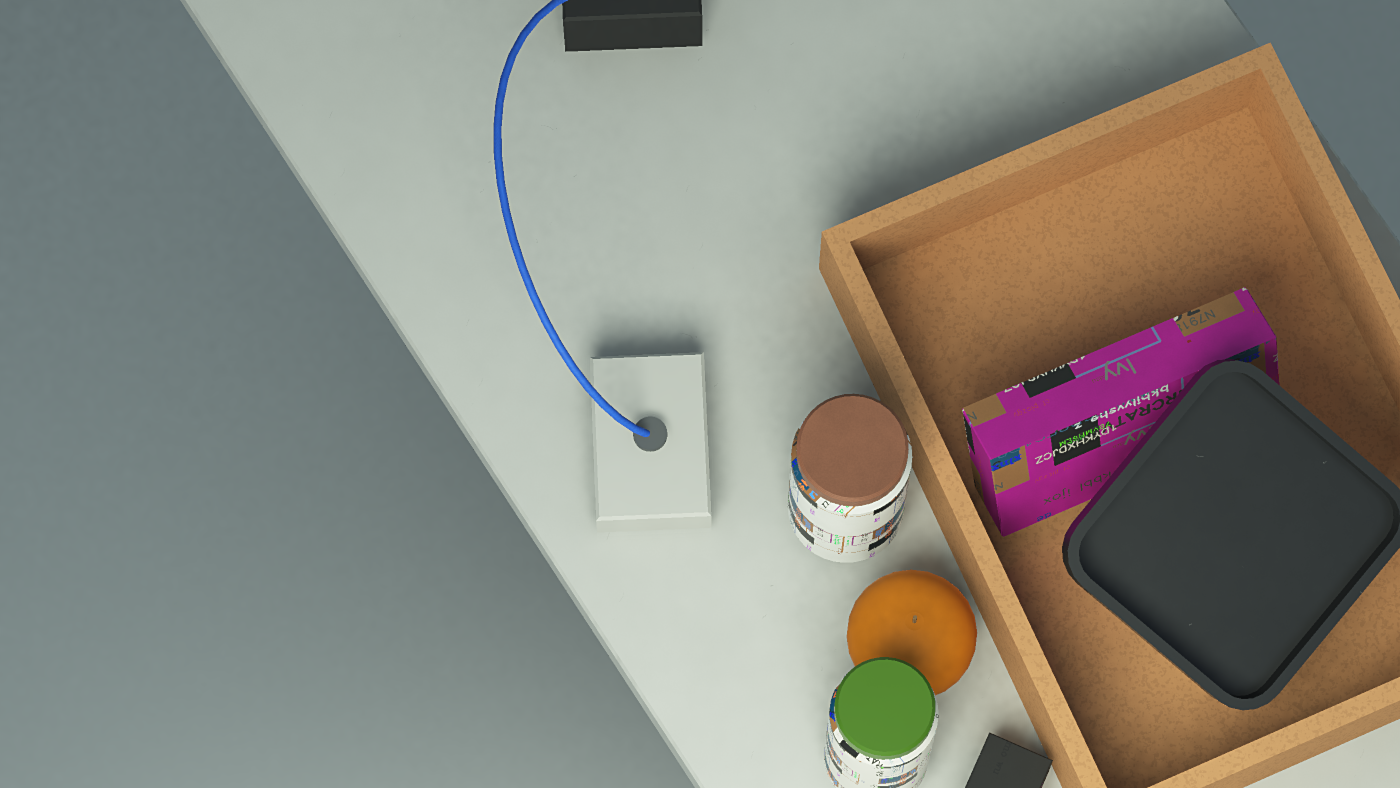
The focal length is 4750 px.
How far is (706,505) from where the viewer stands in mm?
2864

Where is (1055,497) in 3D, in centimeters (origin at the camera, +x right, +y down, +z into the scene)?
(21.4, 6.2, 286.4)

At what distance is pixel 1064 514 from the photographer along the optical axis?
289.3cm

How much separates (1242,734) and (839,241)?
383 millimetres

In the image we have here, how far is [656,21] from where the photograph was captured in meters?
2.930

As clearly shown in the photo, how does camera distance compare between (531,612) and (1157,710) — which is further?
(531,612)

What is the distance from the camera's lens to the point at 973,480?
2.899 meters

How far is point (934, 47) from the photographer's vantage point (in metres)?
2.978

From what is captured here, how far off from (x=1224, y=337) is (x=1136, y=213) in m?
0.147

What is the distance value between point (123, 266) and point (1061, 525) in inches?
42.42

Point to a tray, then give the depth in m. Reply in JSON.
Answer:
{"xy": [1235, 534], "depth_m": 2.808}

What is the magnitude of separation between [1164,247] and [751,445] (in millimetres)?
285

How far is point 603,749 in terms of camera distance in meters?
3.611

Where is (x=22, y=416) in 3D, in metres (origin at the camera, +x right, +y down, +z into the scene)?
(-0.525, 0.017, 3.682)

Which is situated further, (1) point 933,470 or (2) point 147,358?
(2) point 147,358

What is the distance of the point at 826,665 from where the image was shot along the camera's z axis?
9.419 feet

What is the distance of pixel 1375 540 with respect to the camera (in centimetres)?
281.8

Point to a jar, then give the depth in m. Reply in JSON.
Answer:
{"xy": [849, 478], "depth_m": 2.753}

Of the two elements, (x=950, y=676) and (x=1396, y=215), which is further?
(x=1396, y=215)
